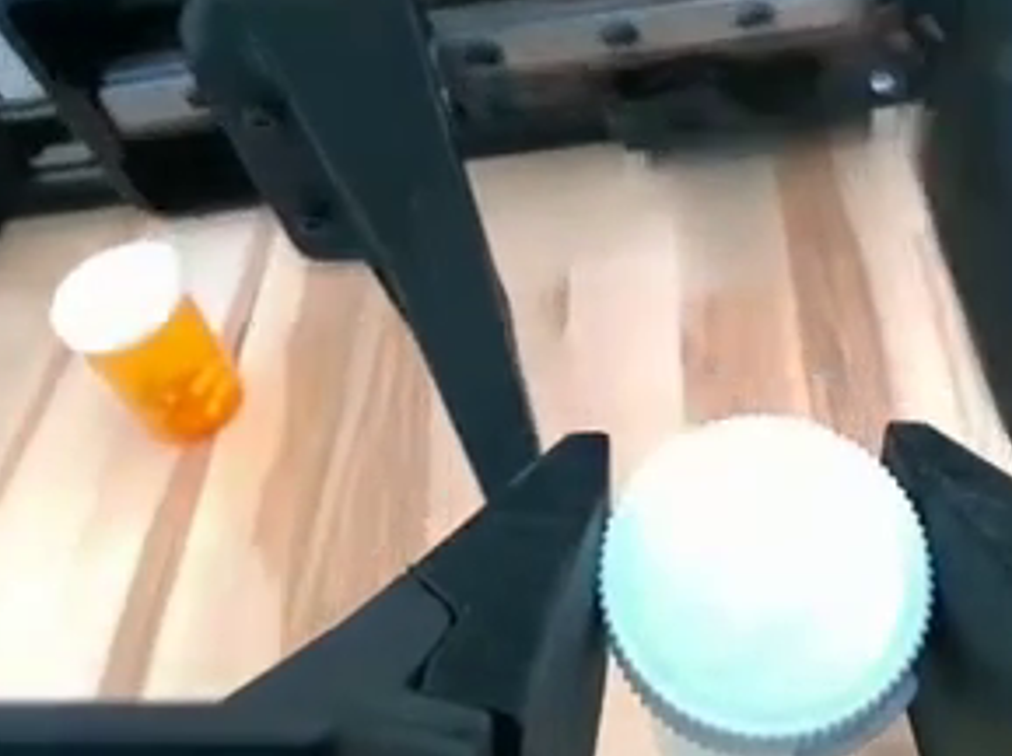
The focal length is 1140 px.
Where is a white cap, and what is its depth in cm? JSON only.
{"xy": [768, 600], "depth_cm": 8.3}
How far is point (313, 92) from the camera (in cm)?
14.1
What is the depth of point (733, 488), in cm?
8.9
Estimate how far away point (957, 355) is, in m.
0.40
